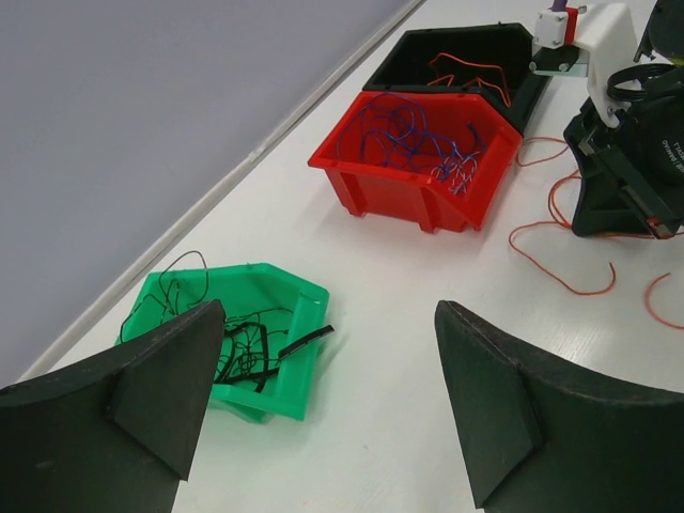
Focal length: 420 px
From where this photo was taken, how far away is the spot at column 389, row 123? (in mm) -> 474 mm
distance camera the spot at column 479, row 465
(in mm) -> 107 mm
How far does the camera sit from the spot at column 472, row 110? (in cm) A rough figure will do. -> 41 cm
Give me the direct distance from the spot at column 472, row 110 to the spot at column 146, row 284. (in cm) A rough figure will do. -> 36 cm
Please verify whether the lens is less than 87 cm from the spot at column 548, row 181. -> Yes
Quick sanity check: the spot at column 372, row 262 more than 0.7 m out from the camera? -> No
